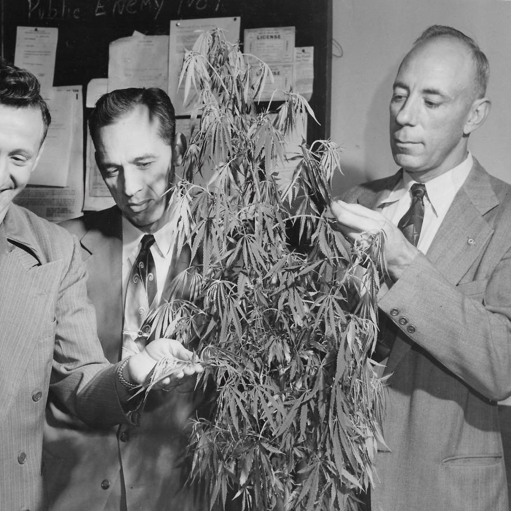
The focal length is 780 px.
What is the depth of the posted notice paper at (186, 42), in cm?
223.6
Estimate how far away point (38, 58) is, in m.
2.29
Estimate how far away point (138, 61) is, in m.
2.25
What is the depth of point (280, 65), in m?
2.21
